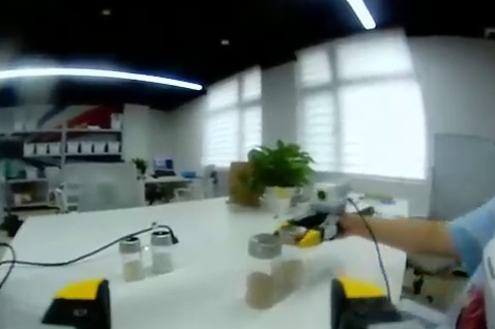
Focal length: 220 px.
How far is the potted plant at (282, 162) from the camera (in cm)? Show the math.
Actual span ≈ 32.4 cm
Endpoints: (258, 193), (297, 144)
Span in pixels = √((297 - 258)² + (193 - 144)²) = 63 px
Distance from the camera = focal length · actual span / span in pixels = 220 · 32.4 / 63 = 113.1 cm
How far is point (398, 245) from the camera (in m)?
0.328
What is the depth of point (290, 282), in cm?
38.2
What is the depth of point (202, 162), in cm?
459.8
